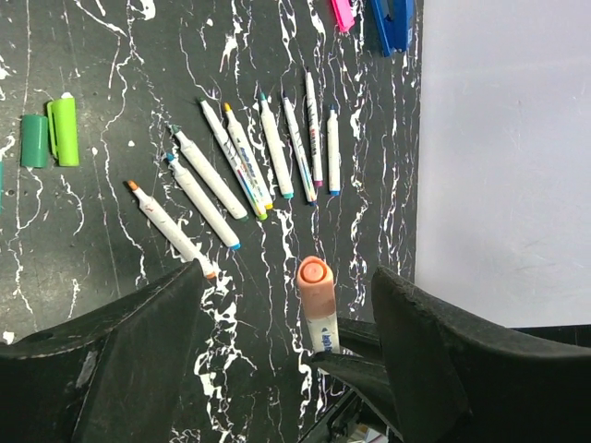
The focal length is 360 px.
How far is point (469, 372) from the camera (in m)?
0.067
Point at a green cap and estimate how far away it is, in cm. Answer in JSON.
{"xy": [33, 128], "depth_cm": 20.8}
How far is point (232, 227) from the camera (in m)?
0.349
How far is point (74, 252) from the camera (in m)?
0.241
